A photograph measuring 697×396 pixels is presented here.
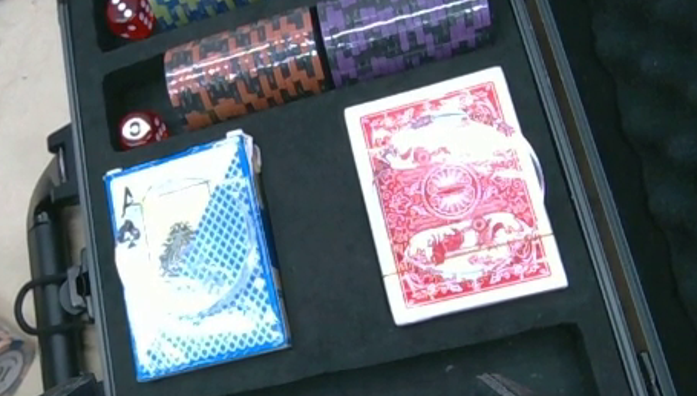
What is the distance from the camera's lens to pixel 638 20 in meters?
0.262

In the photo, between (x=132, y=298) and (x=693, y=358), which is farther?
(x=132, y=298)

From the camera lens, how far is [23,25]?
0.385 m

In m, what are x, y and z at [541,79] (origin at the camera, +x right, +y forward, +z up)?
(0.076, 0.272, 0.047)

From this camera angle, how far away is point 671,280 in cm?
25.2

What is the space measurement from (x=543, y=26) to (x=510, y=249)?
0.315 feet

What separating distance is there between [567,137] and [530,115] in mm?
16

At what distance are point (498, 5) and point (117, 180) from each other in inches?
7.01

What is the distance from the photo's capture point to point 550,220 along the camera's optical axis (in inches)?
10.16

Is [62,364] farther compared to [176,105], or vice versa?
[62,364]

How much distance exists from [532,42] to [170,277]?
0.174 m

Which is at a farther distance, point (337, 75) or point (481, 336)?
point (337, 75)

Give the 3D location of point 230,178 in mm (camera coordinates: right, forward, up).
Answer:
(-49, 272, 8)

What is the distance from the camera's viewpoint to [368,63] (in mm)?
279

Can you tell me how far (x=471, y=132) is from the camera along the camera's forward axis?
26.4 centimetres

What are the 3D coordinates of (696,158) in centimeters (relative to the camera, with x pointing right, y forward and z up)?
(12.2, 24.4, 1.4)

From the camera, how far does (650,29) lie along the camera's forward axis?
0.258 m

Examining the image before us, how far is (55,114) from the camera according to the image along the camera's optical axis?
368mm

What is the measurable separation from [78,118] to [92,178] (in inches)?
1.23

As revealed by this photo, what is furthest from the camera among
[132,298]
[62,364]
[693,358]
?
[62,364]

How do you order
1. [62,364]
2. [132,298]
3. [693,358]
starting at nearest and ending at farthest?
[693,358]
[132,298]
[62,364]

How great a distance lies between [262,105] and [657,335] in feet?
0.580

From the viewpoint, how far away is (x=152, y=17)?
13.01 inches
